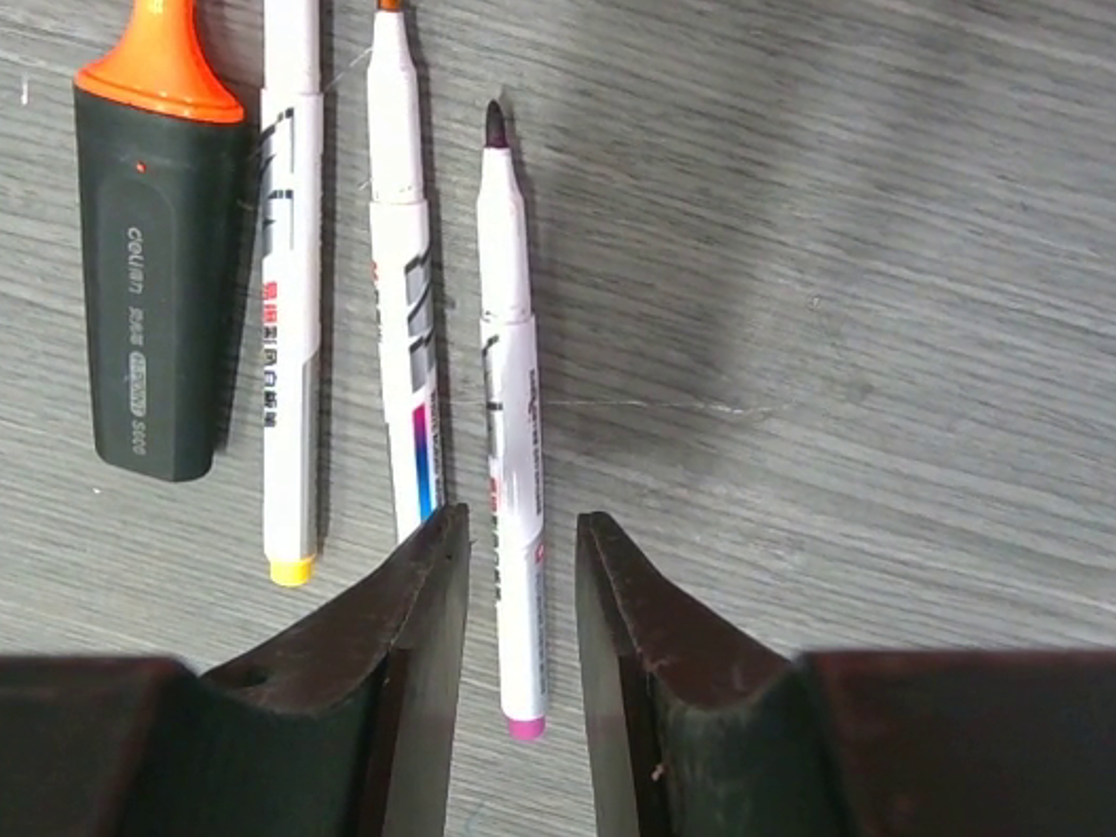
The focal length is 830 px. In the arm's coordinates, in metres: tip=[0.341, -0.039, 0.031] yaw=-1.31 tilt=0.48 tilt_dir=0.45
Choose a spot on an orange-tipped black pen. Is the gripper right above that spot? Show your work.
Orange-tipped black pen: at (159, 132)
Spot straight below the gripper: (526, 495)
Error right in the image ~ -0.058 m
Error up in the image ~ 0.067 m
Image right, in the arm's axes = (cos(yaw), sin(yaw)) = (cos(-1.31), sin(-1.31)) = (0.258, -0.966)
Image up, in the arm's axes = (-sin(yaw), cos(yaw)) = (0.966, 0.258)
Move = error right * image right + error up * image up = -0.058 * (0.258, -0.966) + 0.067 * (0.966, 0.258) = (0.050, 0.073) m
Target = tip + move = (0.341, -0.039) + (0.050, 0.073) = (0.391, 0.034) m
Length of the move = sqrt(0.050**2 + 0.073**2) = 0.088 m
Lined up (within 0.02 m)? 0.088 >= 0.02, so no
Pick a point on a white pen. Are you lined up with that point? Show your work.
White pen: at (504, 248)
Spot straight below the gripper: (526, 495)
Error right in the image ~ -0.004 m
Error up in the image ~ 0.048 m
Image right, in the arm's axes = (cos(yaw), sin(yaw)) = (cos(-1.31), sin(-1.31)) = (0.258, -0.966)
Image up, in the arm's axes = (-sin(yaw), cos(yaw)) = (0.966, 0.258)
Move = error right * image right + error up * image up = -0.004 * (0.258, -0.966) + 0.048 * (0.966, 0.258) = (0.045, 0.016) m
Target = tip + move = (0.341, -0.039) + (0.045, 0.016) = (0.386, -0.023) m
Length of the move = sqrt(0.045**2 + 0.016**2) = 0.048 m
Lined up (within 0.02 m)? 0.048 >= 0.02, so no
